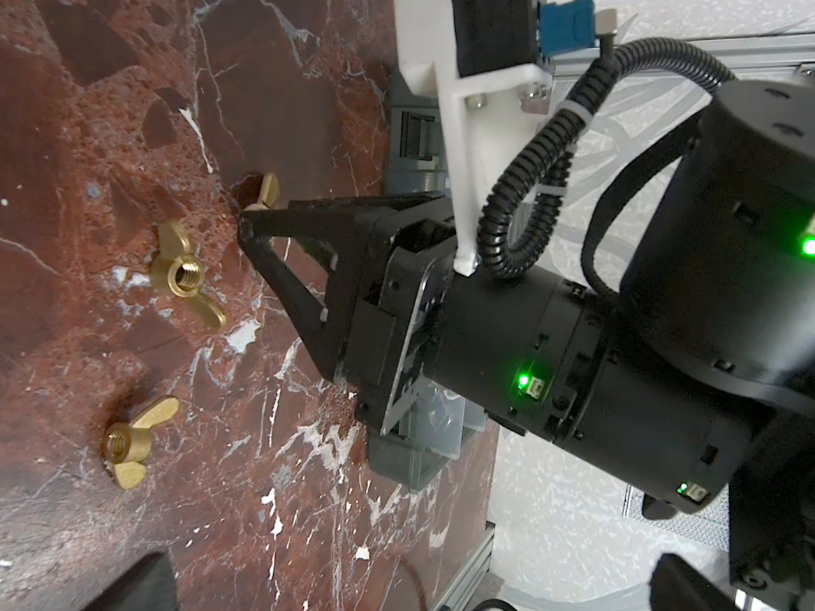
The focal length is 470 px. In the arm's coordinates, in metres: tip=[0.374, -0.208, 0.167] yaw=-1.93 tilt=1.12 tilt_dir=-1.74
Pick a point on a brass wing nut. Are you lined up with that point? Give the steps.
Brass wing nut: at (175, 269)
Spot straight below the gripper: (16, 410)
Error right in the picture: about 0.058 m
Error up in the picture: about 0.036 m
Picture right, in the arm's axes = (cos(yaw), sin(yaw)) = (cos(-1.93), sin(-1.93)) = (-0.352, -0.936)
Picture up, in the arm's axes = (-sin(yaw), cos(yaw)) = (0.936, -0.352)
Move = error right * picture right + error up * picture up = 0.058 * (-0.352, -0.936) + 0.036 * (0.936, -0.352) = (0.013, -0.067) m
Goal = tip + move = (0.374, -0.208) + (0.013, -0.067) = (0.387, -0.275) m
Distance to move = sqrt(0.013^2 + (-0.067)^2) = 0.068 m
Lined up (within 0.02 m)? 0.068 >= 0.02, so no
